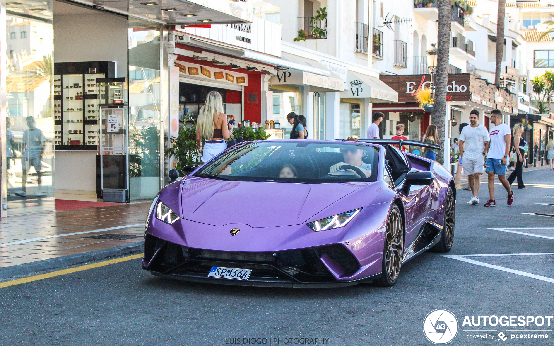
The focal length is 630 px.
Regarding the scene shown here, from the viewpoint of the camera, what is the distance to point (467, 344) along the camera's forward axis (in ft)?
11.9

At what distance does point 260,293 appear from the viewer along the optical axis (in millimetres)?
4684

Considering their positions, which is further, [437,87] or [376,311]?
[437,87]

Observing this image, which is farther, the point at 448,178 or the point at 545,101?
the point at 545,101

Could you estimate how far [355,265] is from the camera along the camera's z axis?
14.9ft

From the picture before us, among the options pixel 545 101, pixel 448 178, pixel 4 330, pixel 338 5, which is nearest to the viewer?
pixel 4 330

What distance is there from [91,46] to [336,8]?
1338 cm

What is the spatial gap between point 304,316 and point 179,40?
9829 millimetres

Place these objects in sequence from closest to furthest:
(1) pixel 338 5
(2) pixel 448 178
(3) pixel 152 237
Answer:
1. (3) pixel 152 237
2. (2) pixel 448 178
3. (1) pixel 338 5

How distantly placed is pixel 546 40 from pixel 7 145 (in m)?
78.3

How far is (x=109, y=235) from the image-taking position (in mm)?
7508

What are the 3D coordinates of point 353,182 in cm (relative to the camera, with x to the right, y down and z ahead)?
(63, 7, 520)

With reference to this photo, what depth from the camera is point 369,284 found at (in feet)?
16.7

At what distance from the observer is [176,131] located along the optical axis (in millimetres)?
13422

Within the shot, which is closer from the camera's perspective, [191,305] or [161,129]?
[191,305]

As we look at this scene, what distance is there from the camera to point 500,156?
43.1ft

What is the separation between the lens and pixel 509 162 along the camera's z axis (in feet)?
72.1

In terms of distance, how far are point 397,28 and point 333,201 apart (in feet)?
88.9

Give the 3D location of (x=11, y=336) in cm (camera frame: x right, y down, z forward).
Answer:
(-150, 92, 356)

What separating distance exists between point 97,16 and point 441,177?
8115mm

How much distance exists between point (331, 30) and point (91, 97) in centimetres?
1357

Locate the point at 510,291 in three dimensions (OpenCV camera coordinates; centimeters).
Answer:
(186, 94, 501)

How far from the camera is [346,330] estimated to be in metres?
3.80
